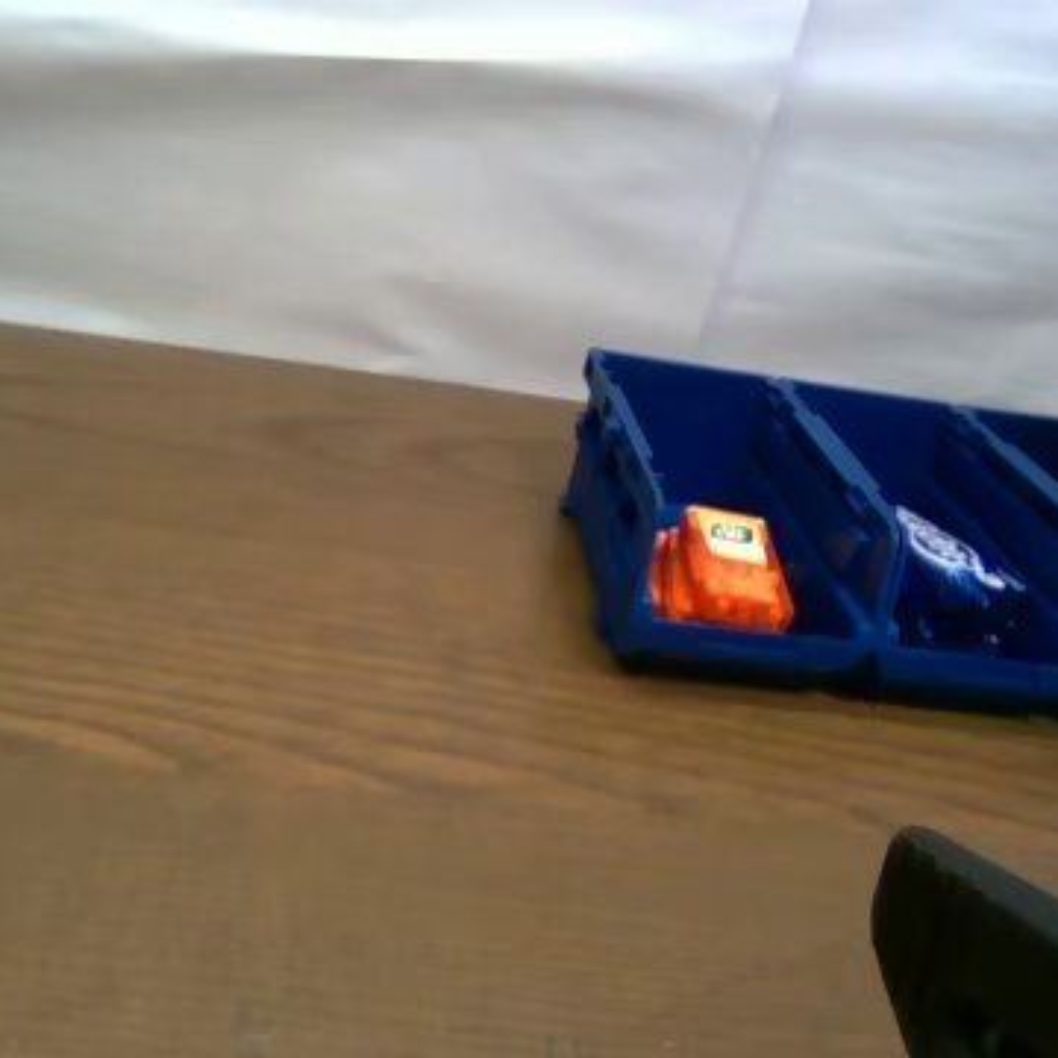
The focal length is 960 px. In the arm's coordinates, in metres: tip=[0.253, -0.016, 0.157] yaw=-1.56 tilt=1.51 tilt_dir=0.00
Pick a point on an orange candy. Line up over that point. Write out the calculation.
Orange candy: at (715, 577)
Where the gripper would land: below the picture
Offset right in the picture: about 0.134 m
Offset up in the picture: about 0.266 m
Picture right, in the arm's axes = (cos(yaw), sin(yaw)) = (cos(-1.56), sin(-1.56)) = (0.011, -1.000)
Picture up, in the arm's axes = (-sin(yaw), cos(yaw)) = (1.000, 0.011)
Move = offset right * picture right + offset up * picture up = 0.134 * (0.011, -1.000) + 0.266 * (1.000, 0.011) = (0.267, -0.131) m
Target = tip + move = (0.253, -0.016) + (0.267, -0.131) = (0.520, -0.147) m
Length of the move = sqrt(0.267^2 + (-0.131)^2) = 0.297 m
Lined up before moving (within 0.02 m)? 0.297 >= 0.02, so no
